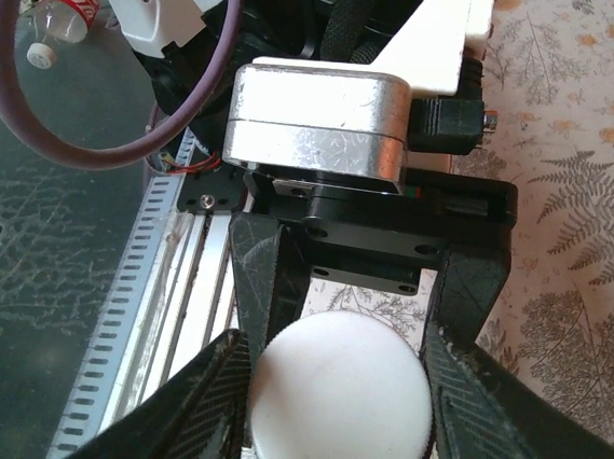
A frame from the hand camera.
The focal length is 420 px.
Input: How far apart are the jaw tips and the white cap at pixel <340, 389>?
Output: 0.011 m.
